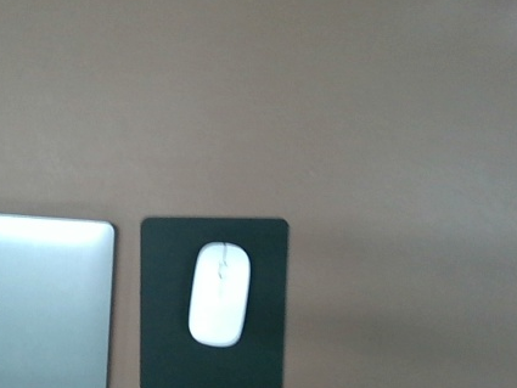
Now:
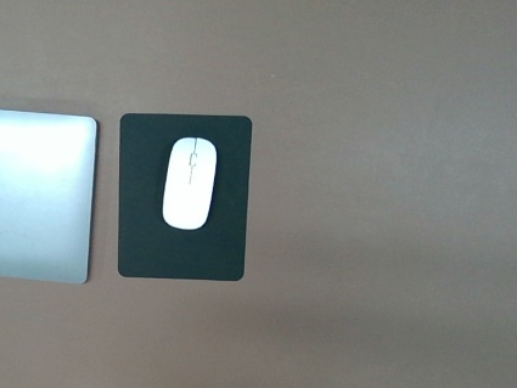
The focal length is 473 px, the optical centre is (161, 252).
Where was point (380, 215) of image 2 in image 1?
[441, 327]
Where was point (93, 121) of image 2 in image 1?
[110, 226]
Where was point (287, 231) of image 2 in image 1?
[332, 345]
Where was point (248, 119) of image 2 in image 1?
[284, 222]
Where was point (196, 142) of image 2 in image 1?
[226, 250]
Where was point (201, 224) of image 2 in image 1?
[233, 339]
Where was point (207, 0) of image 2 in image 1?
[235, 93]
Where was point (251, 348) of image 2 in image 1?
out of view
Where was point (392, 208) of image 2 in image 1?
[455, 319]
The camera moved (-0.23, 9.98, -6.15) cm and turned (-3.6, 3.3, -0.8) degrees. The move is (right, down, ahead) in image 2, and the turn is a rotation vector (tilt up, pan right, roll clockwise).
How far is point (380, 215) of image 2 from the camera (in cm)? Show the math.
In image 1: (441, 327)
Lens distortion: small
Corrected for the turn = (441, 327) rotated by (3.6, -3.3, 0.8) degrees = (403, 298)
Shift in y = 298 - 215 = 83 px
Pixels from centre = 298 - 252 = 46 px
Depth = (focal length · move down - pixels from centre · move ahead) / shift = (473 · 9.98 - 46 · (-6.15)) / 83 = (4720.54 - (-282.9)) / 83 = 5003.44 / 83 = 60.3 cm
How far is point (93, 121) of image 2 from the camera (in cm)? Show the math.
In image 1: (110, 226)
Lens distortion: small
Corrected for the turn = (110, 226) rotated by (3.6, -3.3, 0.8) degrees = (82, 195)
Shift in y = 195 - 121 = 74 px
Pixels from centre = 195 - 252 = -57 px
Depth = (focal length · move down - pixels from centre · move ahead) / shift = (473 · 9.98 - (-57) · (-6.15)) / 74 = (4720.54 - 350.55) / 74 = 4369.99 / 74 = 59.1 cm
